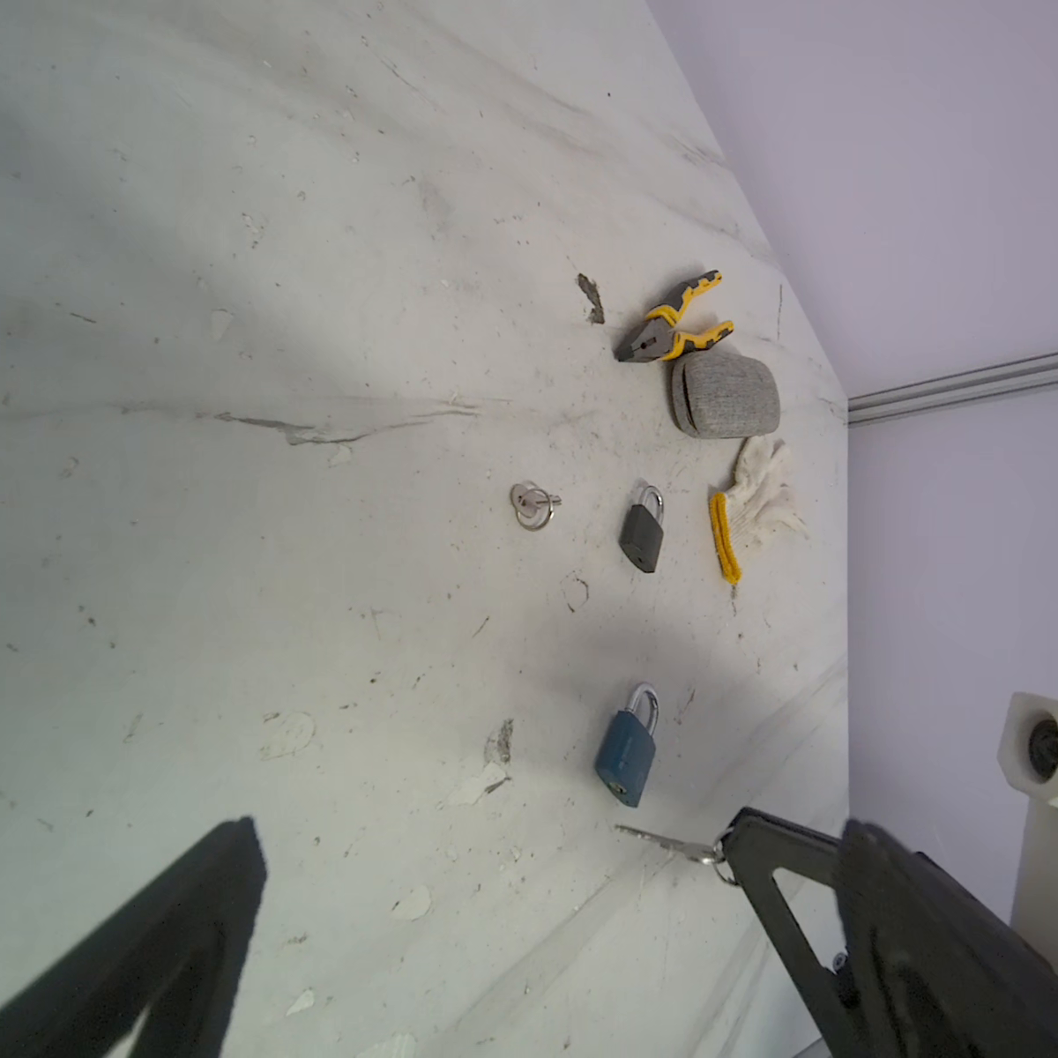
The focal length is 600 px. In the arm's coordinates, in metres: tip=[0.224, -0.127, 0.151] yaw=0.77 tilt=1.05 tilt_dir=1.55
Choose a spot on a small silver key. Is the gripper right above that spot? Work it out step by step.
Small silver key: pixel (667, 843)
Going straight down, the gripper lands at: (193, 764)
Error right in the image ≈ 0.278 m
Error up in the image ≈ -0.083 m
Image right, in the arm's axes = (cos(yaw), sin(yaw)) = (cos(0.77), sin(0.77)) = (0.718, 0.696)
Image up, in the arm's axes = (-sin(yaw), cos(yaw)) = (-0.696, 0.718)
Move = error right * image right + error up * image up = 0.278 * (0.718, 0.696) + (-0.083) * (-0.696, 0.718) = (0.257, 0.134) m
New position = tip + move = (0.224, -0.127) + (0.257, 0.134) = (0.481, 0.007) m
Distance to move = sqrt(0.257^2 + 0.134^2) = 0.290 m
Lined up (within 0.02 m)? 0.290 >= 0.02, so no
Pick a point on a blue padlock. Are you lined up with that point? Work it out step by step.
Blue padlock: pixel (625, 746)
Going straight down, the gripper lands at: (193, 764)
Error right in the image ≈ 0.212 m
Error up in the image ≈ -0.019 m (as if seen from straight overhead; perspective puts the point's pixel above the landing spot)
Image right, in the arm's axes = (cos(yaw), sin(yaw)) = (cos(0.77), sin(0.77)) = (0.718, 0.696)
Image up, in the arm's axes = (-sin(yaw), cos(yaw)) = (-0.696, 0.718)
Move = error right * image right + error up * image up = 0.212 * (0.718, 0.696) + (-0.019) * (-0.696, 0.718) = (0.165, 0.134) m
New position = tip + move = (0.224, -0.127) + (0.165, 0.134) = (0.389, 0.007) m
Distance to move = sqrt(0.165^2 + 0.134^2) = 0.213 m
Lined up (within 0.02 m)? 0.213 >= 0.02, so no
